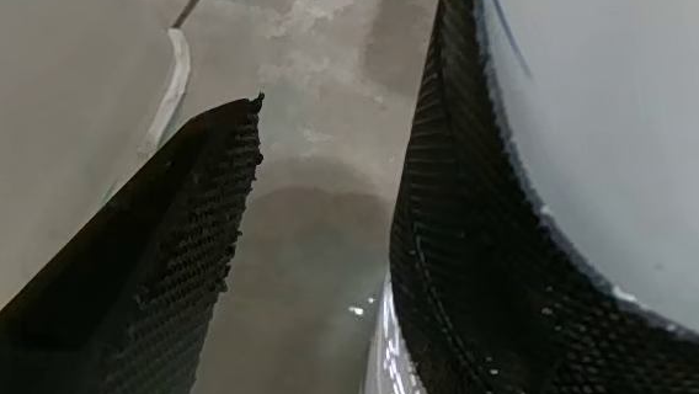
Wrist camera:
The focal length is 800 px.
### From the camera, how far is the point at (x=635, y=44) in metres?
approx. 0.051 metres

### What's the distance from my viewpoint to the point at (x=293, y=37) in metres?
approx. 0.309 metres

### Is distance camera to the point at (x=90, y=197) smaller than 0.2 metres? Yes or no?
no

